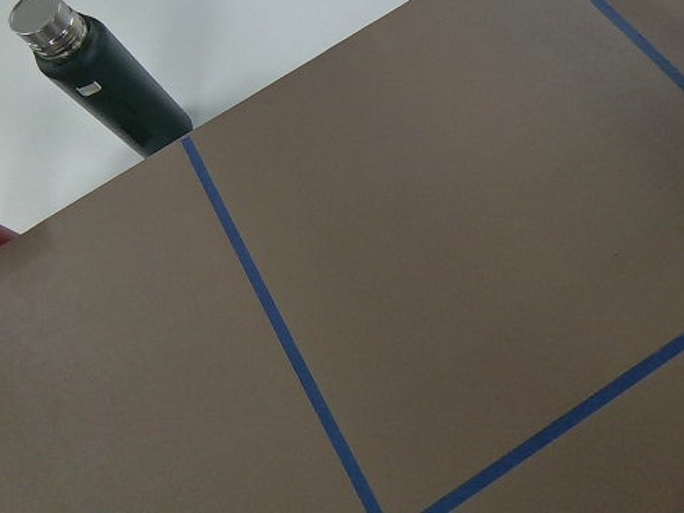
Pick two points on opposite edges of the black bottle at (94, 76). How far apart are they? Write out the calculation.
Actual span ≈ 6.8 cm
Endpoints: (73, 98), (124, 47)
Span in the image = √((124 − 73)² + (98 − 47)²) = 72 px
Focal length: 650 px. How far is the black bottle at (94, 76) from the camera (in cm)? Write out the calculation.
Distance from the camera = focal length × actual span / span in the image = 650 × 6.8 / 72 = 61.4 cm
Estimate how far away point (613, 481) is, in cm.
44.8
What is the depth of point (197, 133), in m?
0.628
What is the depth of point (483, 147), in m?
0.570
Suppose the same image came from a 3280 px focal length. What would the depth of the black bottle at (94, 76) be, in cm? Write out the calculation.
Distance from the camera = focal length × actual span / span in the image = 3280 × 6.8 / 72 = 309.8 cm
